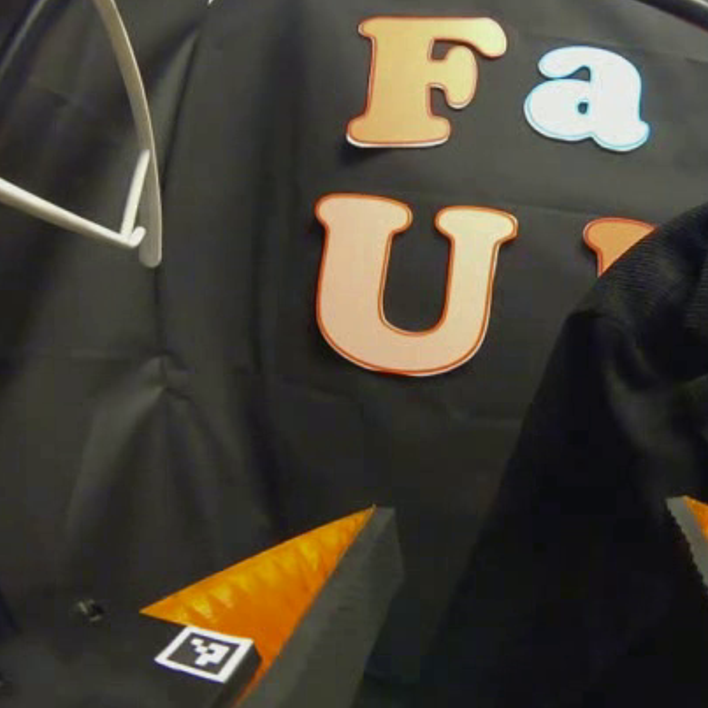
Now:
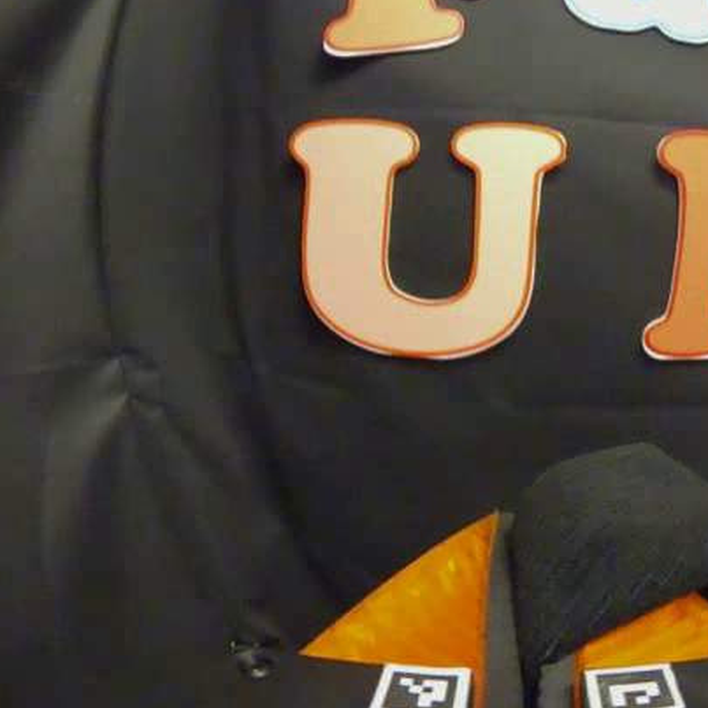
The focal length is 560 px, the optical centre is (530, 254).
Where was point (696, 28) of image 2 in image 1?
[622, 139]
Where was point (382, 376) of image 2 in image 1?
[369, 388]
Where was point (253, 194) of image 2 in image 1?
[279, 240]
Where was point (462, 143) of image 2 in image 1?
[443, 218]
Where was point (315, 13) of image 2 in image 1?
[339, 107]
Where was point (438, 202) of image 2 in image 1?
[421, 261]
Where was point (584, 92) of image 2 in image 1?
[535, 187]
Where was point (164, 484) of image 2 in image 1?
[177, 464]
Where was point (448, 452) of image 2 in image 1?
[414, 450]
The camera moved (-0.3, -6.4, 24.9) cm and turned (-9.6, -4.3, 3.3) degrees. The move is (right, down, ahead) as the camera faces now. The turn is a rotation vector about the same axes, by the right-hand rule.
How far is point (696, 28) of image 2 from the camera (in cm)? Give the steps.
Same point in image 1: (622, 139)
Lens distortion: too large to triangulate
Estimated depth ≈ 67.9 cm
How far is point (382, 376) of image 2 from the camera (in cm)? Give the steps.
Same point in image 1: (369, 388)
Lens distortion: too large to triangulate
Estimated depth ≈ 69.0 cm
